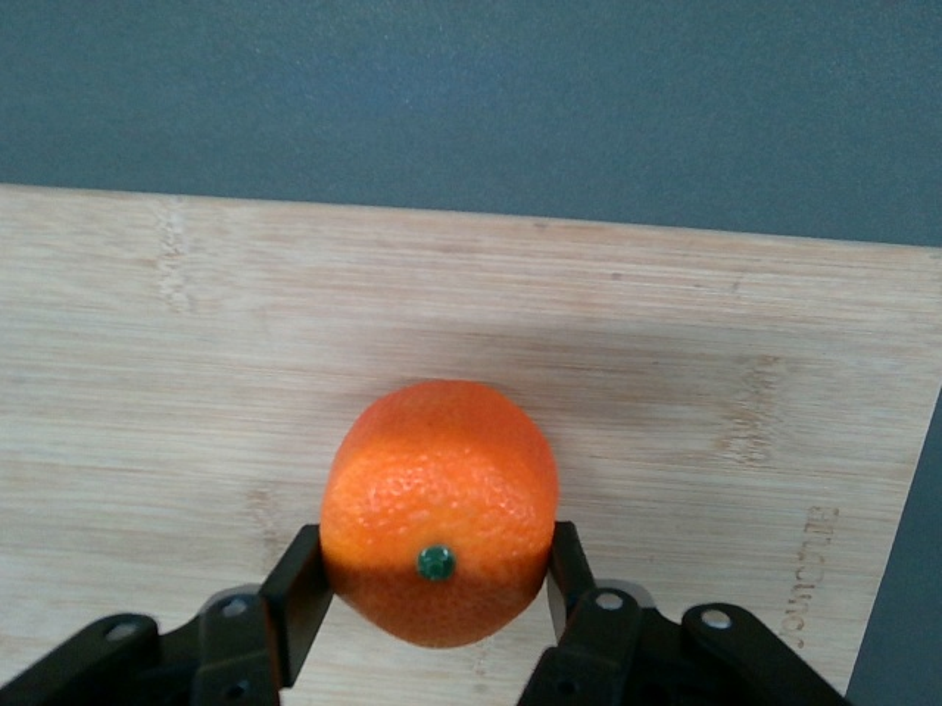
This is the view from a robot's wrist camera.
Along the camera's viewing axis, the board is 17.6cm out.
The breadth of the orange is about 5.8cm.
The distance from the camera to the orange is 13.2cm.
